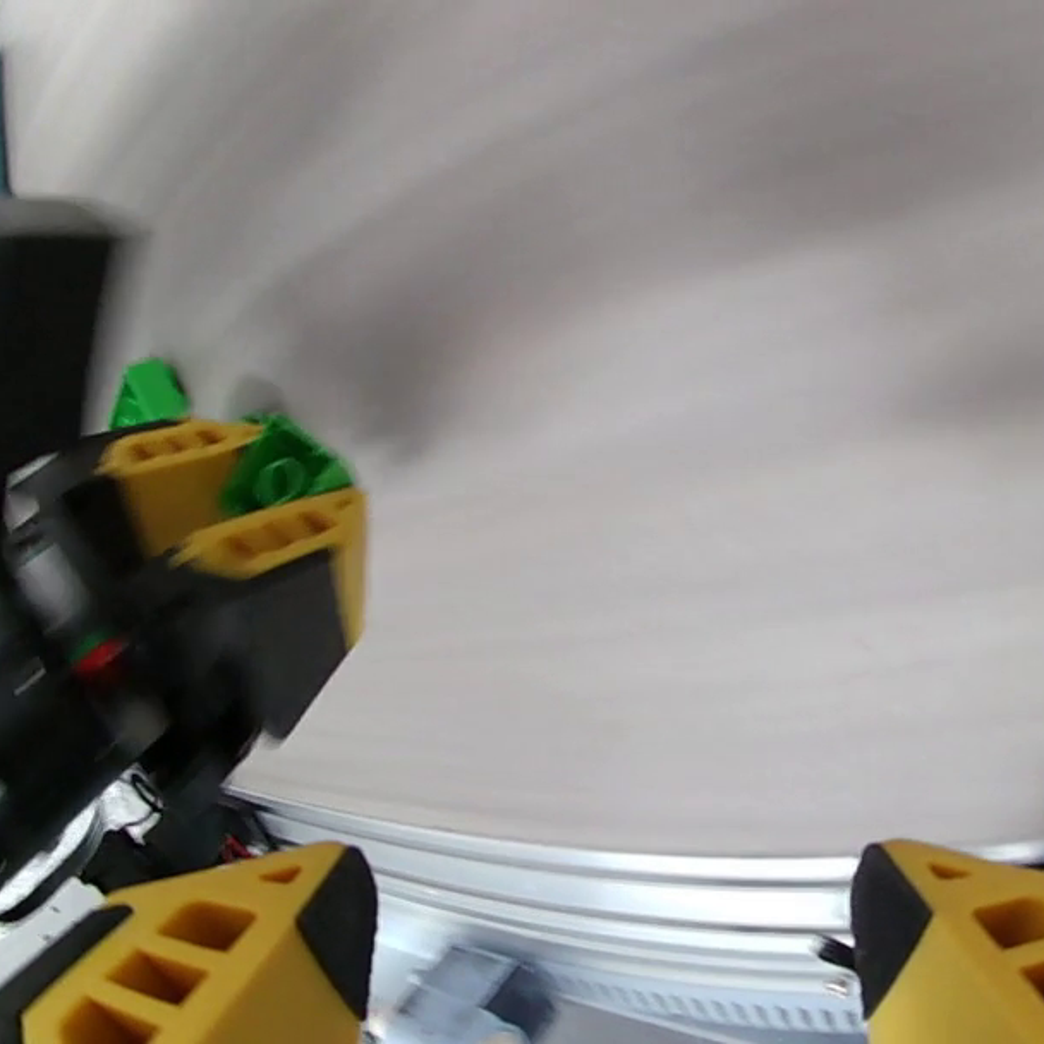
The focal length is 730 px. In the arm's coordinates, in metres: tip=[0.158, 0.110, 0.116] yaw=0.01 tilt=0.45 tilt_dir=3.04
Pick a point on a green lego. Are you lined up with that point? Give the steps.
Green lego: pixel (150, 388)
Going straight down, the gripper lands at: (817, 562)
Offset right in the image ≈ -0.267 m
Offset up in the image ≈ 0.034 m
Image right, in the arm's axes = (cos(yaw), sin(yaw)) = (cos(0.01), sin(0.01)) = (1.000, 0.010)
Image up, in the arm's axes = (-sin(yaw), cos(yaw)) = (-0.010, 1.000)
Move = offset right · image right + offset up · image up = -0.267 · (1.000, 0.010) + 0.034 · (-0.010, 1.000) = (-0.267, 0.031) m
New position = tip + move = (0.158, 0.110) + (-0.267, 0.031) = (-0.109, 0.141) m
Distance to move = √((-0.267)² + 0.031²) = 0.269 m
Lined up (within 0.02 m)? 0.269 ≥ 0.02, so no
